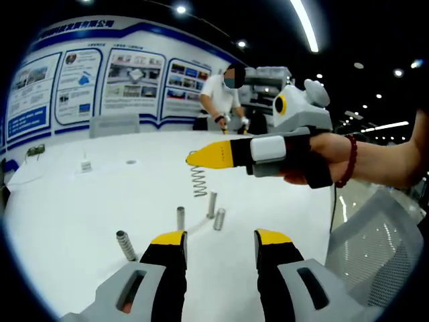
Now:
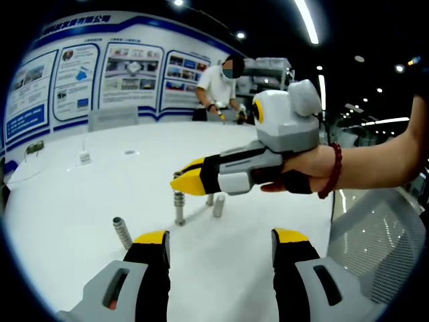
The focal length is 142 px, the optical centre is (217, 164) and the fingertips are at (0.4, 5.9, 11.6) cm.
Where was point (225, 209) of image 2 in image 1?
[225, 222]
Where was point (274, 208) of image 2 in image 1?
[274, 220]
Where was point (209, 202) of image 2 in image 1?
[210, 215]
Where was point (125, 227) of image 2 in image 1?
[127, 240]
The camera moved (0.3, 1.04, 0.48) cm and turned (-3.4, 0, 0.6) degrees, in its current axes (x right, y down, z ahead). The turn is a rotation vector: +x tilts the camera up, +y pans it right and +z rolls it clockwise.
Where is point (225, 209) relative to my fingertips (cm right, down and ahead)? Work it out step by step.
Match in image 1: (225, 222)
Lens distortion: small
Corrected for the turn = (225, 222) rotated by (3.4, 0, -0.6) degrees = (225, 212)
Shift in y = 212 - 209 = 3 px, too small to triangulate
Estimated depth ~ 26.0 cm
Right of the camera ~ 1.4 cm
Down from the camera ~ 8.4 cm
Offset = (right, down, depth) - fingertips = (1.4, 8.4, 26.0) - (0.4, 5.9, 11.6) = (1.0, 2.5, 14.4) cm
Between the fingers? no
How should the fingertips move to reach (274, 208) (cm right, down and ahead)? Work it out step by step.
Match in image 1: (274, 220)
Lens distortion: too large to triangulate
Estimated depth ~ 27.6 cm
Right of the camera ~ 12.0 cm
Down from the camera ~ 9.3 cm
Offset = (right, down, depth) - fingertips = (12.0, 9.3, 27.6) - (0.4, 5.9, 11.6) = (11.6, 3.4, 16.0) cm
Between the fingers? no
